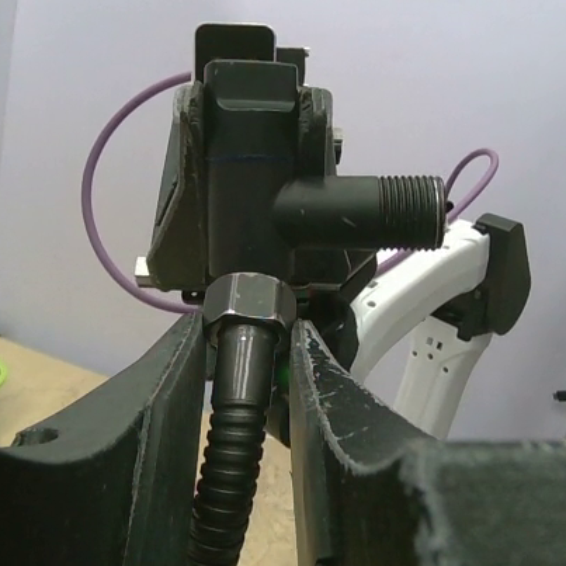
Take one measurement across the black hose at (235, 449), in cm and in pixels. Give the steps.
Real size ≈ 1.4 cm
Edge pixels: (207, 445), (262, 454)
Apparent size = √((262 − 207)² + (454 − 445)²) = 56 px
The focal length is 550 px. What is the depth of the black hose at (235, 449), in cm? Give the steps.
Depth = focal length × real size / apparent size = 550 × 1.4 / 56 = 13.8 cm
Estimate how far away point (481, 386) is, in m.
0.82
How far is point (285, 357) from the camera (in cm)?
14.4
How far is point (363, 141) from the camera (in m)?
0.81
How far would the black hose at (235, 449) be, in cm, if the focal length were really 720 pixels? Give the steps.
Depth = focal length × real size / apparent size = 720 × 1.4 / 56 = 18.0 cm
